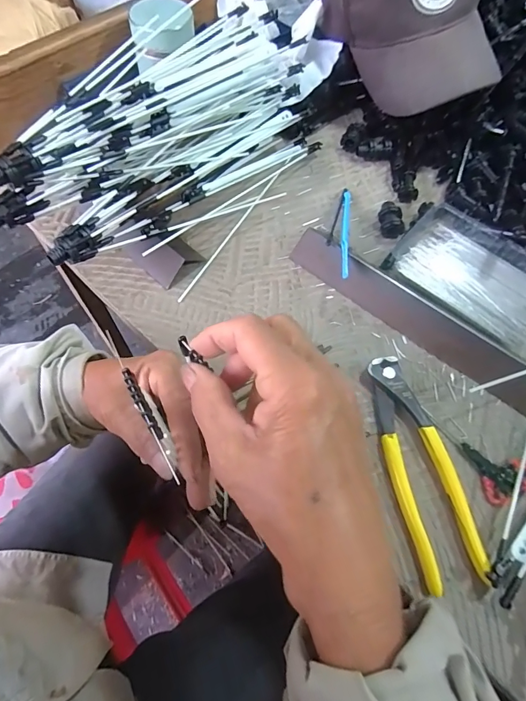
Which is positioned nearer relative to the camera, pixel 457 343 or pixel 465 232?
pixel 457 343

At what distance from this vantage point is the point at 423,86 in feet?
1.376

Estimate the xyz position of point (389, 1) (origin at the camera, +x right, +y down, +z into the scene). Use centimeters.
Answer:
(13.2, -36.6, 40.4)

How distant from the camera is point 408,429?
346 millimetres

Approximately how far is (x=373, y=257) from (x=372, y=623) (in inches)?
12.99

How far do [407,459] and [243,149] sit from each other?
0.326m

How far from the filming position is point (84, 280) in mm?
378

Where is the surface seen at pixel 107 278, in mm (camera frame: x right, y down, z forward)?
(-149, -70, 380)

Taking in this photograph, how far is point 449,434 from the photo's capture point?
34.7 cm

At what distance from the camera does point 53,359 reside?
0.298 metres

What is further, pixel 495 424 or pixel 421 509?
pixel 495 424

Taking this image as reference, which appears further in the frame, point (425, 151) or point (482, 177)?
point (425, 151)

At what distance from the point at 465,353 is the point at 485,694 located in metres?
0.241

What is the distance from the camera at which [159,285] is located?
382mm

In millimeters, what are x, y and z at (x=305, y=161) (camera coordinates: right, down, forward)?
(49, -225, 468)

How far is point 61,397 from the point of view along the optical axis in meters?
0.288

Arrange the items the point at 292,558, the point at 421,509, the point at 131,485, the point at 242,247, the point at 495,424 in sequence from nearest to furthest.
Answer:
the point at 292,558 → the point at 421,509 → the point at 495,424 → the point at 242,247 → the point at 131,485

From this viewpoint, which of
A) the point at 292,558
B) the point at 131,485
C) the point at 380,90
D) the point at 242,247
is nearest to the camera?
the point at 292,558

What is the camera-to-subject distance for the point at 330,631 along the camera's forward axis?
162mm

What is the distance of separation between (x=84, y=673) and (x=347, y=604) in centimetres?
31.8

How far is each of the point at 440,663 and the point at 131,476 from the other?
0.446 m

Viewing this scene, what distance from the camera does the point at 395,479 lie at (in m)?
0.324

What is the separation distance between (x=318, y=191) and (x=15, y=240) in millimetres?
1360
